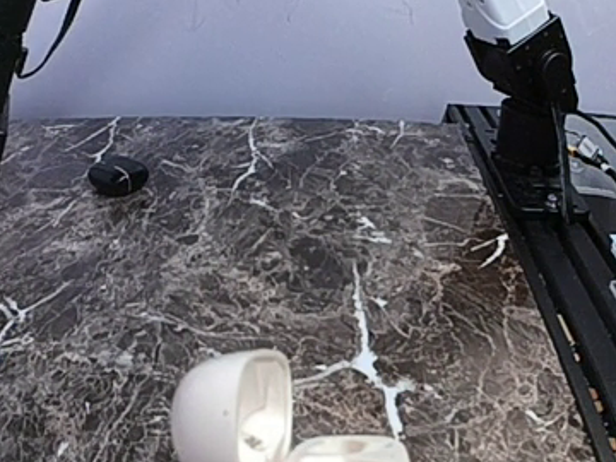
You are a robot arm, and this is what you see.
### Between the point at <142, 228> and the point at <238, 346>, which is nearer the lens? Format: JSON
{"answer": "point at <238, 346>"}

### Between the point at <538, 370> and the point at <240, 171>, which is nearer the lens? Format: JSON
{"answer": "point at <538, 370>"}

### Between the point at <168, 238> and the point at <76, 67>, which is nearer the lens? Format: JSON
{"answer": "point at <168, 238>"}

